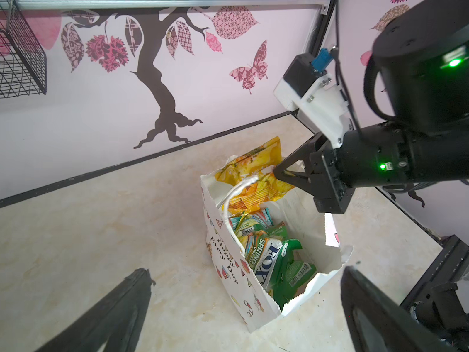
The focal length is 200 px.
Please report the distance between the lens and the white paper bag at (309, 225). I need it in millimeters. 357 mm.
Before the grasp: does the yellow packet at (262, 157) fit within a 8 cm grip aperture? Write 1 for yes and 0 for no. 1
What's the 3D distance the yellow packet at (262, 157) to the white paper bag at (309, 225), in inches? 5.8 in.
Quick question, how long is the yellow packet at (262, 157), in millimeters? 114 mm.
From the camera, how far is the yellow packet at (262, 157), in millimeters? 326 mm.
